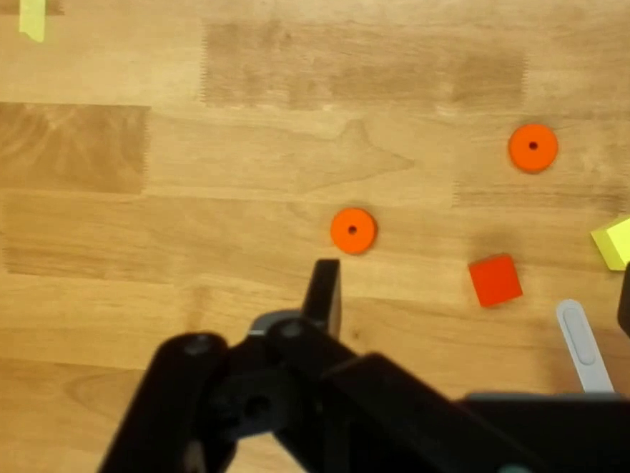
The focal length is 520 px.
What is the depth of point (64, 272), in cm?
46.4
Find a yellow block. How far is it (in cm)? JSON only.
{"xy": [626, 242], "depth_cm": 38.7}
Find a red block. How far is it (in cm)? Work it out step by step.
Location: (495, 280)
Edges: (488, 257), (502, 302)
Size in the image = √((502 − 488)² + (302 − 257)²) = 47 px
Actual size ≈ 3.5 cm
Depth = focal length × actual size ÷ size in the image = 520 × 3.5 ÷ 47 = 38.7 cm
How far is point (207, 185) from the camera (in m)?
0.450
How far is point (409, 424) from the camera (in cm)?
8.1
